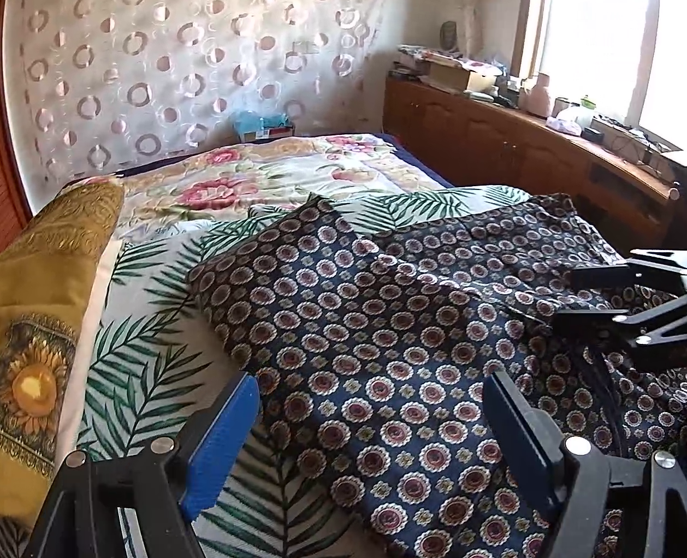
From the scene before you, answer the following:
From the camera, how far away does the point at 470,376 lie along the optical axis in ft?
0.585

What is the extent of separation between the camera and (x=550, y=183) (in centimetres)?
119.6

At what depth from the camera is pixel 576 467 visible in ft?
0.179

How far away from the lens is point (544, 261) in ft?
0.887

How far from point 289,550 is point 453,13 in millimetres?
2537

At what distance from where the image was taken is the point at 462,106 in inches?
59.65

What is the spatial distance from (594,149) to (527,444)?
1495 millimetres

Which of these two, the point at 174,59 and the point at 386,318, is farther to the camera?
the point at 174,59

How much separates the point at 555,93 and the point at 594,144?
0.363m

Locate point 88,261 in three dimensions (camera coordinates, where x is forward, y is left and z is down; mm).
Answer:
(208, 200, -15)

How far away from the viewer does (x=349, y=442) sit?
0.149m

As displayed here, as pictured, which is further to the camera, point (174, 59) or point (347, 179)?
point (174, 59)

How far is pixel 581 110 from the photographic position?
116.3 centimetres

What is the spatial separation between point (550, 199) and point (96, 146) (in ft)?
6.957

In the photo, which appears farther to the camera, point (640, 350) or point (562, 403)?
point (562, 403)

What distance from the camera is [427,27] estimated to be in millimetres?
1830

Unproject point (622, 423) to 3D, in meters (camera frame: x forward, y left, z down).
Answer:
(0.142, -0.173, 0.090)
